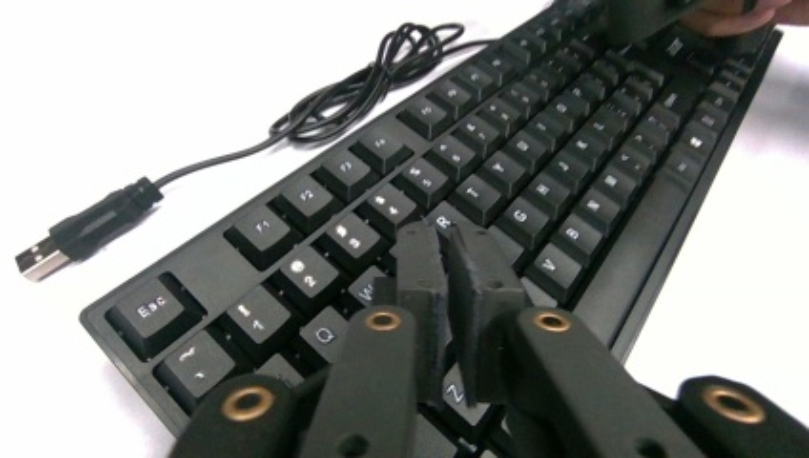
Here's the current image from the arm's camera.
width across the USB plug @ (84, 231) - 13 millimeters
